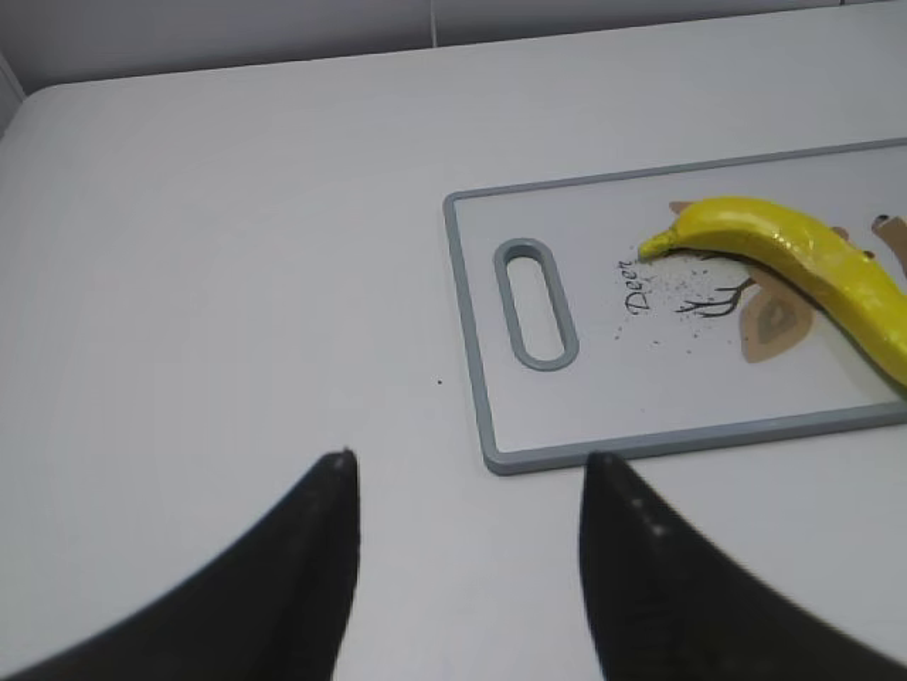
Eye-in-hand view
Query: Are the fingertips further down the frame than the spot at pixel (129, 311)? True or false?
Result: true
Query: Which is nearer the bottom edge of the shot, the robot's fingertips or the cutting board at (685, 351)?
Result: the robot's fingertips
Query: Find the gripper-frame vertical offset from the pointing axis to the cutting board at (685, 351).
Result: down by 88 millimeters
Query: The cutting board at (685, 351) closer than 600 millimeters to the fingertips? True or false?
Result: true
